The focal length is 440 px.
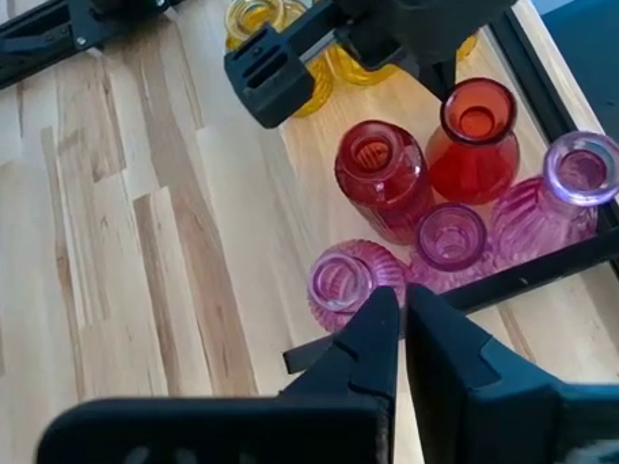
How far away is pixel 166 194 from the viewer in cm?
48.2

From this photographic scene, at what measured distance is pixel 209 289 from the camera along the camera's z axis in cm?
44.1

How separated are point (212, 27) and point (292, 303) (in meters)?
0.328

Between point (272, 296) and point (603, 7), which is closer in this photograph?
point (272, 296)

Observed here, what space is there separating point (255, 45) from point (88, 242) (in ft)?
1.208

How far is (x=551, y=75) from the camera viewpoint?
365 millimetres

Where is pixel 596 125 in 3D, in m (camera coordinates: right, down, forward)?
(0.246, -0.091, 0.351)

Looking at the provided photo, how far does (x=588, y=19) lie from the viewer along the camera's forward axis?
1.177 metres

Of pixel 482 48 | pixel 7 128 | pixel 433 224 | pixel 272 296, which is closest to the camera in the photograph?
pixel 433 224

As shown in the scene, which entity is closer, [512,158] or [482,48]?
[512,158]

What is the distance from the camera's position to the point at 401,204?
9.51 inches

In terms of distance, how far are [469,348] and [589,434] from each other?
0.118 feet

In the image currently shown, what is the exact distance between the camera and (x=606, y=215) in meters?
0.320

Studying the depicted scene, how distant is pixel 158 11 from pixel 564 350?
54.2 centimetres

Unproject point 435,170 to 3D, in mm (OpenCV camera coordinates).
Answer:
(88, -43, 299)

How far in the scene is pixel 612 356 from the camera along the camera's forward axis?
316 millimetres

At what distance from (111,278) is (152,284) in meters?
0.050

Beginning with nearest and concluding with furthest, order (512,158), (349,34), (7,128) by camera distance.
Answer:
(349,34)
(512,158)
(7,128)

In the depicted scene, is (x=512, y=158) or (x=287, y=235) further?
(x=287, y=235)

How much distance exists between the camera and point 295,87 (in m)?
0.202

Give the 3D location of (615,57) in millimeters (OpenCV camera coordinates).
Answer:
(850, -486, 1129)

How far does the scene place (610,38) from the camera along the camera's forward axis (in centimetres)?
114.5

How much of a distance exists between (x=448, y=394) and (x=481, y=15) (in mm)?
146
